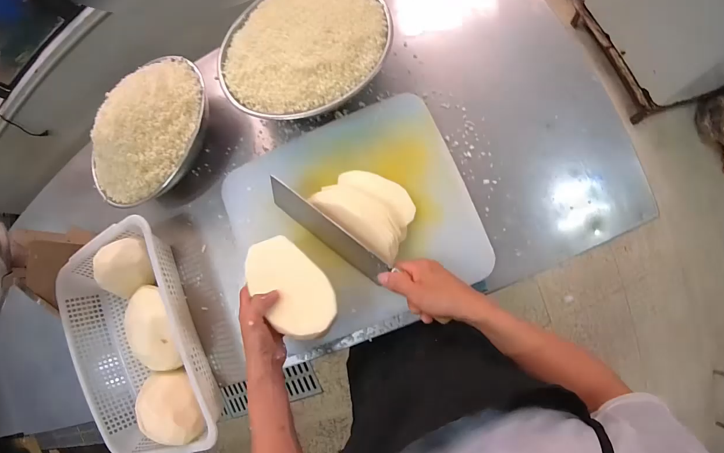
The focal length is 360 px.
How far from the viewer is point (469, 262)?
1.777 feet

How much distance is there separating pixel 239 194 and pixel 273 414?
14.98 inches

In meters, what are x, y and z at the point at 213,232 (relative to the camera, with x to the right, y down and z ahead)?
(-0.291, 0.006, 0.662)

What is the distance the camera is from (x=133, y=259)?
0.580 metres

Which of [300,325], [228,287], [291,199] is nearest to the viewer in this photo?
[300,325]

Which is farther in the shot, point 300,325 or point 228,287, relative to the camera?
point 228,287

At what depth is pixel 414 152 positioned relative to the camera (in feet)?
1.860

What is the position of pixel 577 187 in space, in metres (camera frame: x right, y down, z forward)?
(0.384, -0.079, 0.561)

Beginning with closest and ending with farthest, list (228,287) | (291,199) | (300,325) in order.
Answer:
(300,325), (291,199), (228,287)

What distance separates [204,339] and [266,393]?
11.62 inches

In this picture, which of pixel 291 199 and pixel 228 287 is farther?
pixel 228 287

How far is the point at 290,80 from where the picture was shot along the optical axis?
525 mm

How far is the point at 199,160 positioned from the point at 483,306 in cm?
60.4

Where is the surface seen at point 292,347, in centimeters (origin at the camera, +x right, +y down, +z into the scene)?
(-12.4, 20.7, 59.1)

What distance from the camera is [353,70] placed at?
52.3 cm

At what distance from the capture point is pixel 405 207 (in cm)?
53.8

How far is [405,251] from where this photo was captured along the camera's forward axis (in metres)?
0.556

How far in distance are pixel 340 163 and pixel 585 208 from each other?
17.28 inches

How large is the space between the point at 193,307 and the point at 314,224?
0.319 m

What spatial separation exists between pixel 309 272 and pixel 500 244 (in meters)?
0.318

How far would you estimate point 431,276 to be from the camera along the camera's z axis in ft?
1.467

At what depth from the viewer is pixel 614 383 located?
12.17 inches
